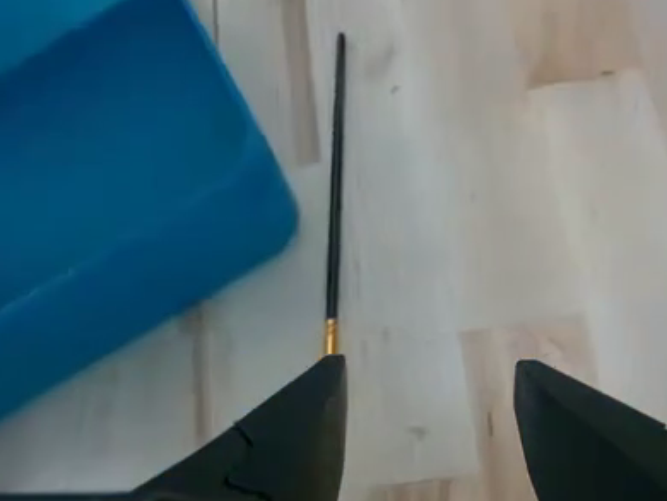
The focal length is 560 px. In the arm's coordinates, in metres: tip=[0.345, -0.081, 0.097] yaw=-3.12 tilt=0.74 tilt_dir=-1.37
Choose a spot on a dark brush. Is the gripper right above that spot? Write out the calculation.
Dark brush: at (336, 176)
Spot straight below the gripper: (454, 432)
Error right in the image ≈ -0.042 m
Error up in the image ≈ 0.102 m
Image right, in the arm's axes = (cos(yaw), sin(yaw)) = (cos(-3.12), sin(-3.12)) = (-1.000, -0.022)
Image up, in the arm's axes = (-sin(yaw), cos(yaw)) = (0.022, -1.000)
Move = error right * image right + error up * image up = -0.042 * (-1.000, -0.022) + 0.102 * (0.022, -1.000) = (0.044, -0.101) m
New position = tip + move = (0.345, -0.081) + (0.044, -0.101) = (0.389, -0.182) m
Length of the move = sqrt(0.044^2 + (-0.101)^2) = 0.110 m
Lined up (within 0.02 m)? 0.110 >= 0.02, so no
